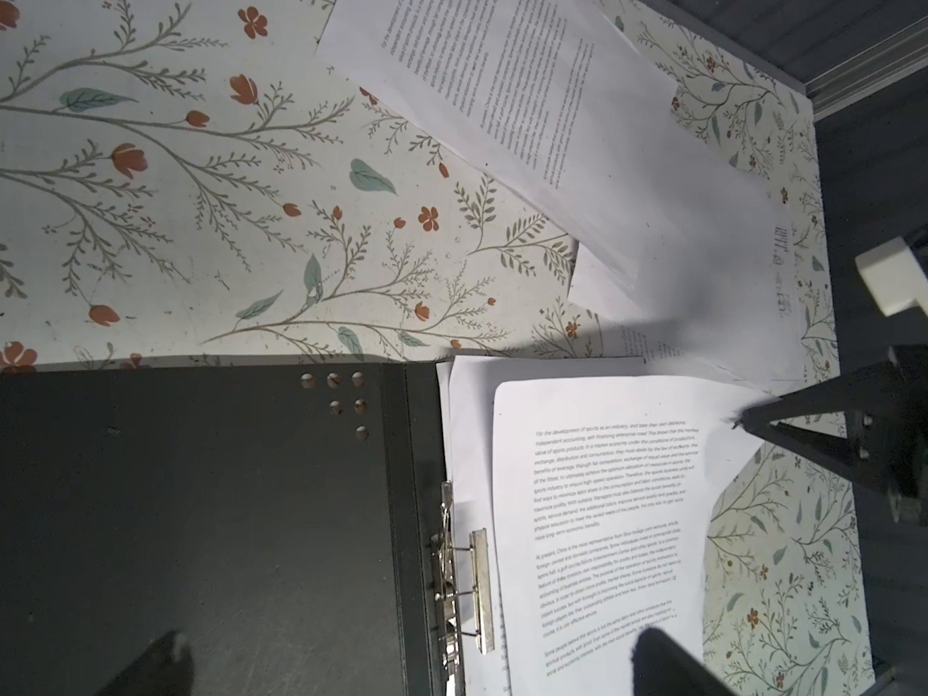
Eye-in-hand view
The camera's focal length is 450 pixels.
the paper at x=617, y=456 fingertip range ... 31.5 centimeters
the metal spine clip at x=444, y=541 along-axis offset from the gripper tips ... 15.0 centimeters
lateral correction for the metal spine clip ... Right by 2.2 centimeters
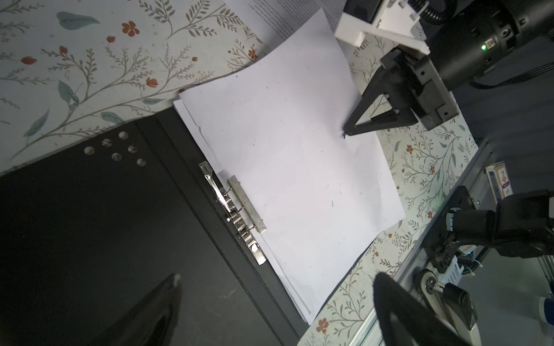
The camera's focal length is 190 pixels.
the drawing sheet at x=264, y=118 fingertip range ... 20.8 centimeters
